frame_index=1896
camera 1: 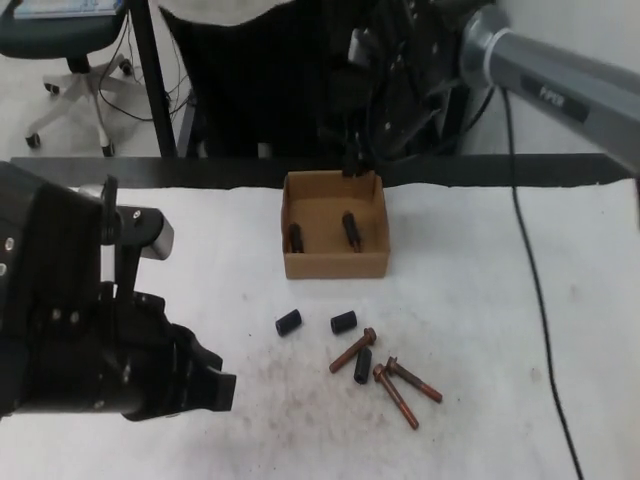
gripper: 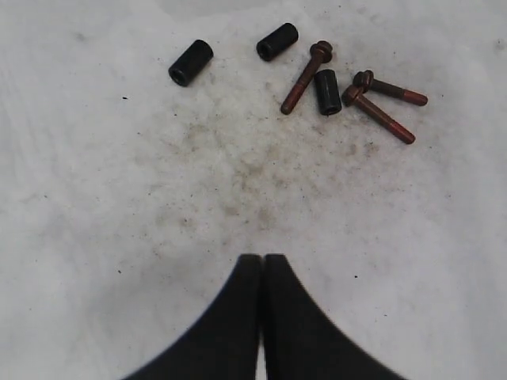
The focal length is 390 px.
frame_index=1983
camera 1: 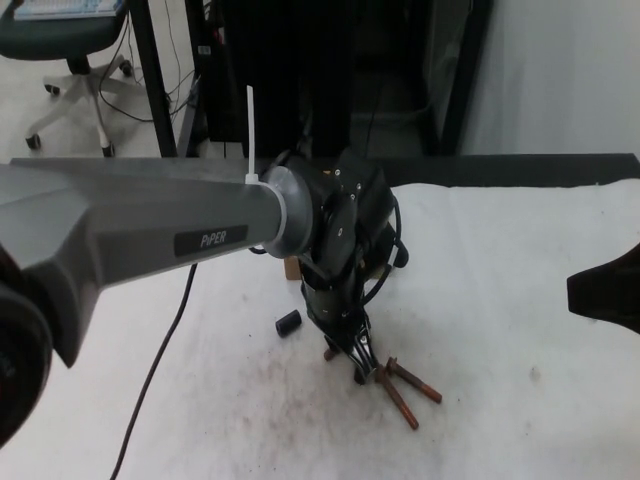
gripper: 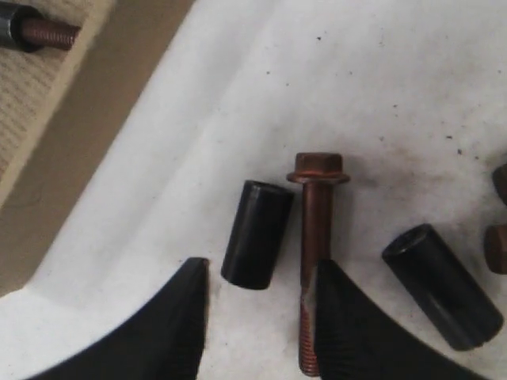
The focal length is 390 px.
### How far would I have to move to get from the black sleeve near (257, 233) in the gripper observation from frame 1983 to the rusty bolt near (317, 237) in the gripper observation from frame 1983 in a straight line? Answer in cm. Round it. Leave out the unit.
2

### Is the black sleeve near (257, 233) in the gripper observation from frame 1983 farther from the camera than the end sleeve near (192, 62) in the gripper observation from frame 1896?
no

